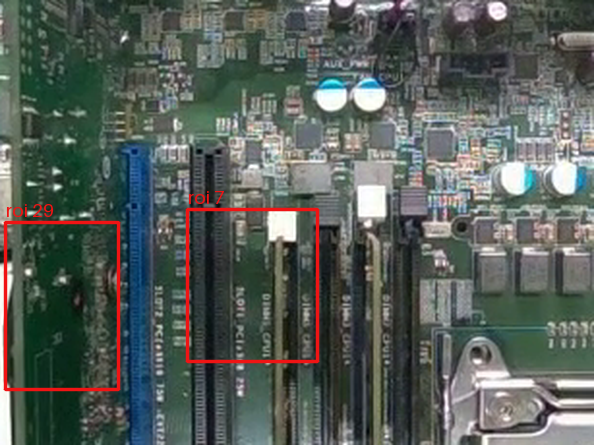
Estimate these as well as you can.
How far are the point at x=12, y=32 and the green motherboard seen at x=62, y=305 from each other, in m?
0.05 m.
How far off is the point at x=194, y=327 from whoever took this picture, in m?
0.19 m.
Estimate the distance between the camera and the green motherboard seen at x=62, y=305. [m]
0.14 m.
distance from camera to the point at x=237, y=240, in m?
0.20 m.
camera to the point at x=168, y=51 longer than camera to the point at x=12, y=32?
Yep.
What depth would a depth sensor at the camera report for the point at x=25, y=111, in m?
0.13 m.
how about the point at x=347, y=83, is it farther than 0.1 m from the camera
Yep.
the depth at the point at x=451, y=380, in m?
0.19 m.
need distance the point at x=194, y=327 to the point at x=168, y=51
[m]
0.07 m.
